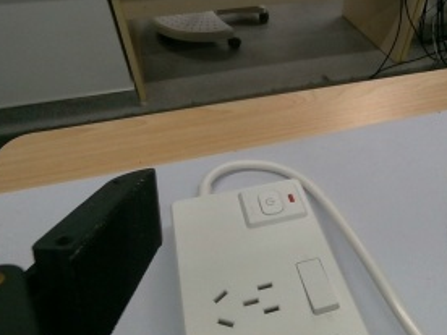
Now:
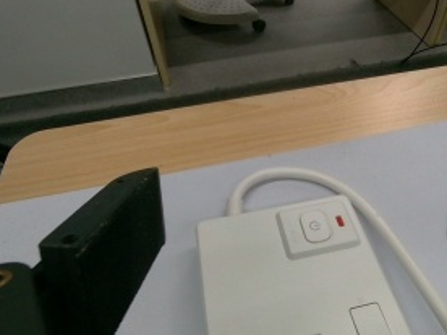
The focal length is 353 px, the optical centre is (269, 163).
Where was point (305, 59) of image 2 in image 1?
[279, 74]
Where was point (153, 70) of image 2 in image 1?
[130, 85]
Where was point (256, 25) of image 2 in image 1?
[232, 42]
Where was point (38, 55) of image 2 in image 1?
[13, 70]
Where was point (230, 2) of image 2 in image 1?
[206, 20]
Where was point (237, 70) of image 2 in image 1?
[213, 85]
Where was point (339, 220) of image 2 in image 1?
[290, 197]
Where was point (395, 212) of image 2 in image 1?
[342, 195]
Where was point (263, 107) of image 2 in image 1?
[232, 112]
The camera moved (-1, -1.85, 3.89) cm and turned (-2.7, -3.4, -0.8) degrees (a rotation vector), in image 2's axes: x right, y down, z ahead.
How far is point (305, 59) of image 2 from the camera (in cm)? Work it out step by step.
Same point in image 1: (279, 74)
Lens distortion: small
Without the rotation = (279, 74) rotated by (2.7, 3.4, 0.8) degrees = (302, 56)
Parallax in x = 302 − 305 = -3 px, too small to triangulate
Depth by eye ≈ 147.4 cm
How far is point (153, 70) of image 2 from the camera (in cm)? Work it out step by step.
Same point in image 1: (130, 85)
Lens distortion: small
Without the rotation = (130, 85) rotated by (2.7, 3.4, 0.8) degrees = (153, 67)
Parallax in y = 67 − 70 = -3 px, too small to triangulate
Depth by eye ≈ 131.4 cm
